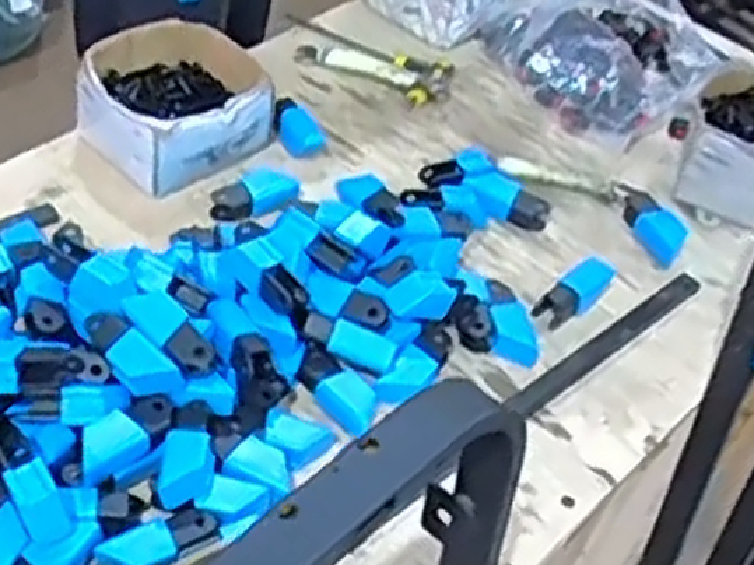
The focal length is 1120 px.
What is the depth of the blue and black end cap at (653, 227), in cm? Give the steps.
Edges: (617, 186), (680, 257)
Physical span ~ 8.9 cm
Apparent span = sqrt((680 - 617)**2 + (257 - 186)**2) = 95 px
Depth = focal length * physical span / apparent span = 1120 * 8.9 / 95 = 104.9 cm
